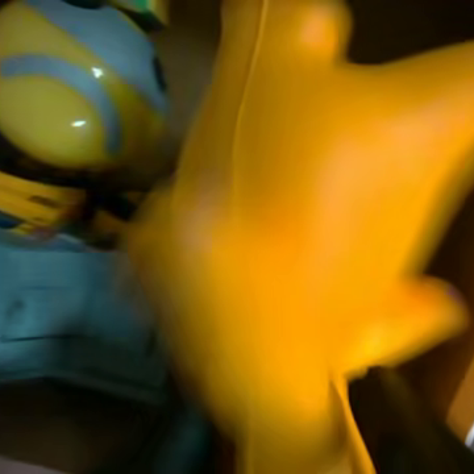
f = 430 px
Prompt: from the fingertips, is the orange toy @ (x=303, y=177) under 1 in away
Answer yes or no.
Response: No.

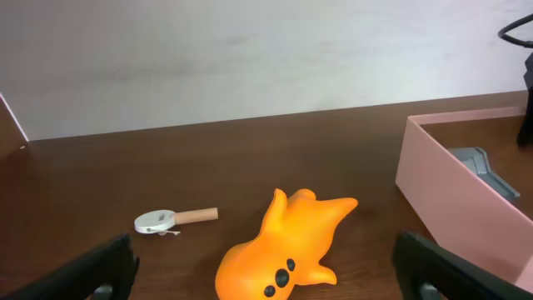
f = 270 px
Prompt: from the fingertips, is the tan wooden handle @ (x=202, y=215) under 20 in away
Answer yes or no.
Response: Yes.

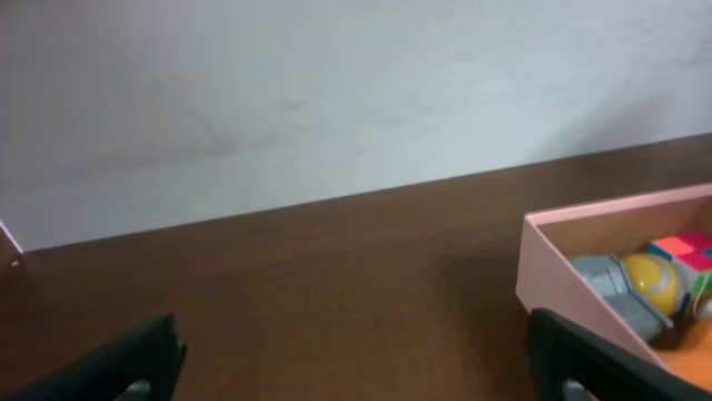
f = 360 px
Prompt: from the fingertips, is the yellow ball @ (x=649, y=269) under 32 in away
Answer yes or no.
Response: Yes.

